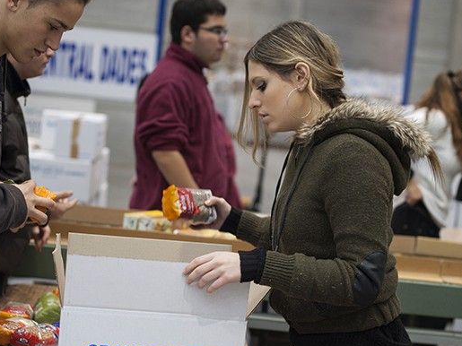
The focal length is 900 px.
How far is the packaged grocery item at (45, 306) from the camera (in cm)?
250.8
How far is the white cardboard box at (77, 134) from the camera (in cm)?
489.8
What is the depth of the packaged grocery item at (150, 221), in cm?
298.8
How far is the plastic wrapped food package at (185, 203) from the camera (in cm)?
222.3
